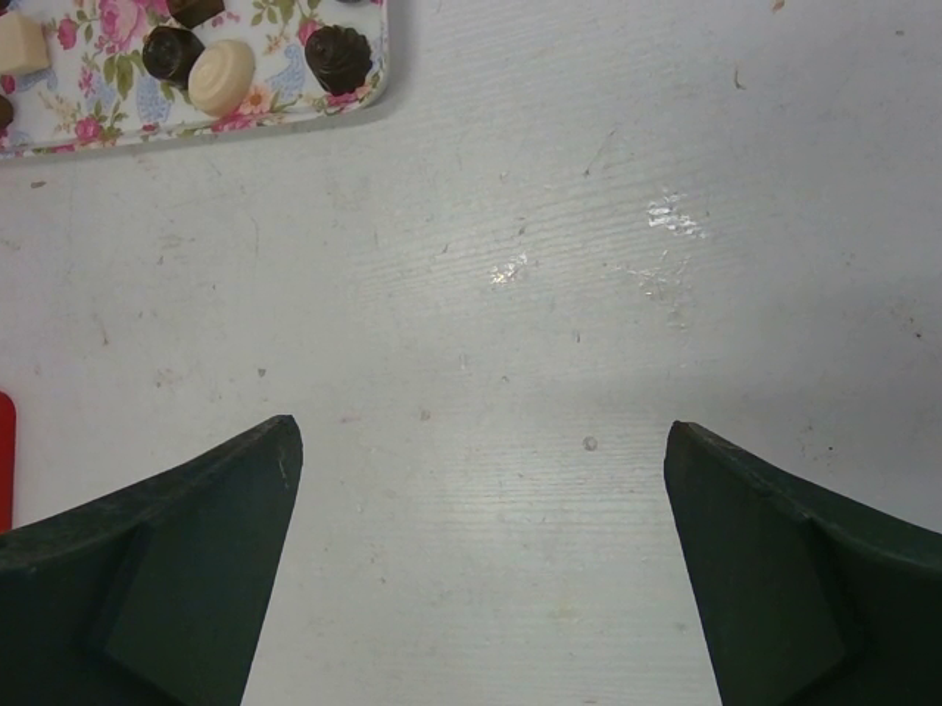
Prompt: If the goal is to get the flowered tray near 89,103 farther from the photo's vertical midline, should I tap its right or left side?
Response: Right.

Prompt: If you guide a person facing the camera toward the flowered tray near 89,103 by clock directions, with 12 straight ahead, is it closer to 3 o'clock or 9 o'clock?
Response: 3 o'clock.

